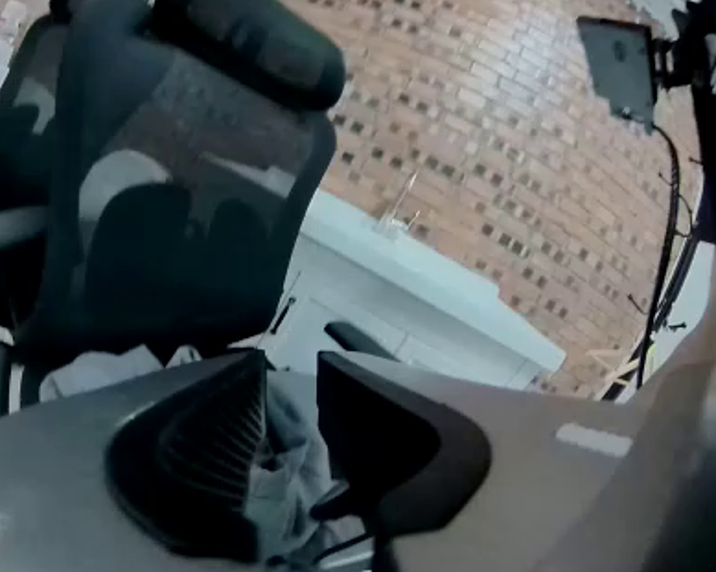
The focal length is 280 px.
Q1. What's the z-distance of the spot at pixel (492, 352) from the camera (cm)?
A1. 109.6

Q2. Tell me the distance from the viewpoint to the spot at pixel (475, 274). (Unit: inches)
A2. 43.3

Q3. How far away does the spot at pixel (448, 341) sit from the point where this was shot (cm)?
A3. 109.6

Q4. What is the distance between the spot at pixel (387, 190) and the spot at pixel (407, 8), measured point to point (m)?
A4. 0.794

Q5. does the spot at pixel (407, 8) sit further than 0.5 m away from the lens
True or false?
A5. True

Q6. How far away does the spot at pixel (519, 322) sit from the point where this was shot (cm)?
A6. 109.5

